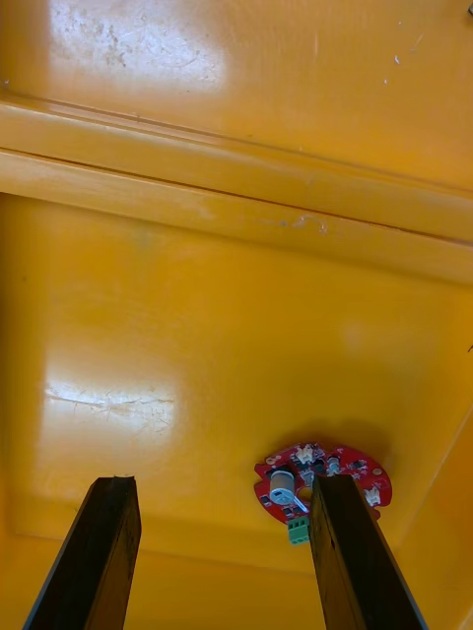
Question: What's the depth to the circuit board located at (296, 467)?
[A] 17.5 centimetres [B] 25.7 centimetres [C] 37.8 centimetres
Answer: [B]

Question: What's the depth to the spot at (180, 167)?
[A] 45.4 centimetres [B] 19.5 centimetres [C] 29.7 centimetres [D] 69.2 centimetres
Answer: [B]

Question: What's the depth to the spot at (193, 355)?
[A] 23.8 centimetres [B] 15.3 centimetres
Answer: [A]

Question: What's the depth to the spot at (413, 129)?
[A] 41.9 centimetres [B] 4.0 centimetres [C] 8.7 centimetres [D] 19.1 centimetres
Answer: [D]

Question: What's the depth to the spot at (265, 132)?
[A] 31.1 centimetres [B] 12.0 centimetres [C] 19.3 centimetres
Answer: [C]

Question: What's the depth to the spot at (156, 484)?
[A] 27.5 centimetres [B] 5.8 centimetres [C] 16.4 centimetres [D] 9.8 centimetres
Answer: [A]

